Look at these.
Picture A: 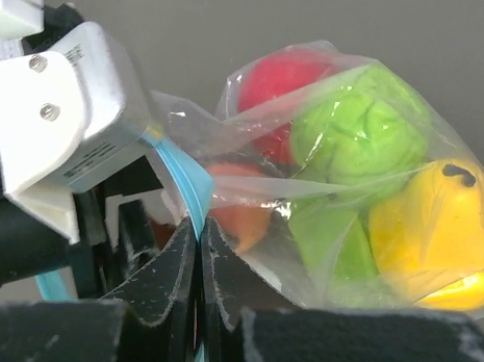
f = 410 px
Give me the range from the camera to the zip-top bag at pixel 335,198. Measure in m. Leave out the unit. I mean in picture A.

0.218

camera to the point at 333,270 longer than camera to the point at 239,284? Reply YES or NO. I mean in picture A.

YES

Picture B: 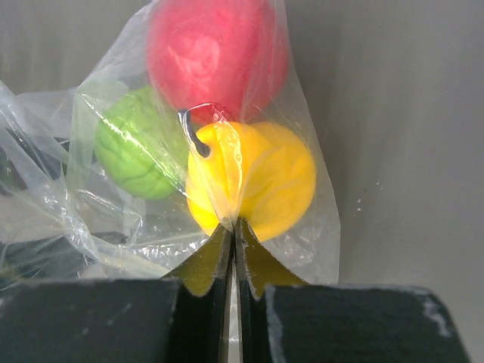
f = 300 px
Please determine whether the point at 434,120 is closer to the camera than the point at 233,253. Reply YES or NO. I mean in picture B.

NO

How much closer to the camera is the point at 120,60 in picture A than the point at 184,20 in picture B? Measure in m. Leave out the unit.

0.040

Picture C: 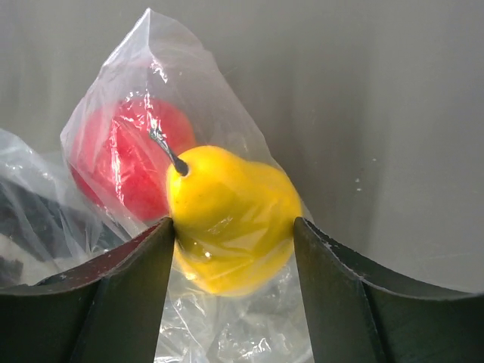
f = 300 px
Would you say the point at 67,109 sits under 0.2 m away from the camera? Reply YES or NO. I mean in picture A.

YES

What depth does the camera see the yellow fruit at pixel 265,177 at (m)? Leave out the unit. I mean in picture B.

0.148

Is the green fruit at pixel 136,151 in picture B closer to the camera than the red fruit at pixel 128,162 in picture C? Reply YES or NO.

NO

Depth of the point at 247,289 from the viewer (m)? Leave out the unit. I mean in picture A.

0.084

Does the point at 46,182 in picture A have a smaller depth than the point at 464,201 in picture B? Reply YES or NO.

YES

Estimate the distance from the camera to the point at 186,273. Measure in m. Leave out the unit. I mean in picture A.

0.093

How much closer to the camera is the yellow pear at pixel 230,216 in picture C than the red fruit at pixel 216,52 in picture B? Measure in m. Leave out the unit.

0.023

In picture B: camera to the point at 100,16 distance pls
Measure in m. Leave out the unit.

0.256

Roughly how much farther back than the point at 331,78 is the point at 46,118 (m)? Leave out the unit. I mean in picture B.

0.107

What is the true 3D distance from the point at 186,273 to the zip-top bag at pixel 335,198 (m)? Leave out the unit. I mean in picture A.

0.139

